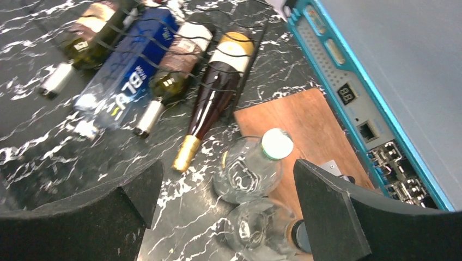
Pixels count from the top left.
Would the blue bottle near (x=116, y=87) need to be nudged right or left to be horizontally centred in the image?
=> Right.
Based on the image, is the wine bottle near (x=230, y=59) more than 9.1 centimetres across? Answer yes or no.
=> No.
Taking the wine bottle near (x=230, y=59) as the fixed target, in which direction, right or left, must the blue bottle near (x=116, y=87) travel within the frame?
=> Right.
